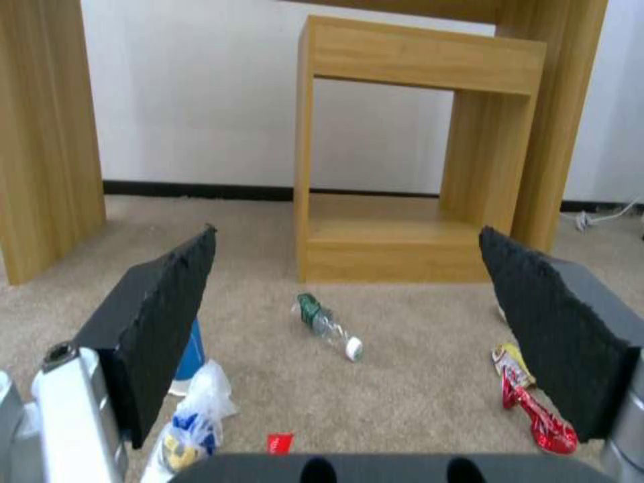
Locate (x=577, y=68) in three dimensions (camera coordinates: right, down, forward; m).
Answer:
(0.628, -0.320, 0.783)

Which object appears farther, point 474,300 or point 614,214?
point 614,214

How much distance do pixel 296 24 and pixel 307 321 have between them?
1006 mm

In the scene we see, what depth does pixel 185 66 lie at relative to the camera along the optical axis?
1.28m

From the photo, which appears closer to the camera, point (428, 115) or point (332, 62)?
point (332, 62)

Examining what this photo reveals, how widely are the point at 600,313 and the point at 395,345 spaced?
620mm

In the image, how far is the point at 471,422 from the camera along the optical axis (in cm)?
52.4

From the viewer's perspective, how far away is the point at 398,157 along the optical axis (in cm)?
145.7

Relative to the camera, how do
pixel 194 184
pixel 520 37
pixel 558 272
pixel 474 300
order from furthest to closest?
pixel 194 184 > pixel 520 37 > pixel 474 300 > pixel 558 272

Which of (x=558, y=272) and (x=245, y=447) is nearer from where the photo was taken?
(x=558, y=272)

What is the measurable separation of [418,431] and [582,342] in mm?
481

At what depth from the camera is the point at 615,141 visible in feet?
5.11

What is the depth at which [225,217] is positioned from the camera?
1.22m

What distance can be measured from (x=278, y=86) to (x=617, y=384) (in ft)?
4.55

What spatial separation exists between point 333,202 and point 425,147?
59.6 cm

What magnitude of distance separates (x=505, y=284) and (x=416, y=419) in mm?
473

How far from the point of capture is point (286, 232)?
3.737 feet

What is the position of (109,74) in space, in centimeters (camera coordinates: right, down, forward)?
(-84.2, -49.5, 125.8)

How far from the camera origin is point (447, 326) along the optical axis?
2.433 feet

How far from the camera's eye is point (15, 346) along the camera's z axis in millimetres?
595

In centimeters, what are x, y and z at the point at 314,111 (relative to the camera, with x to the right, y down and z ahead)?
(-3.5, -41.6, 137.1)

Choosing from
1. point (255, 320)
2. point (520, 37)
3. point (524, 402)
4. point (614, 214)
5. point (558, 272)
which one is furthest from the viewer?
point (614, 214)

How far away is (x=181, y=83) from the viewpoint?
129.4 centimetres
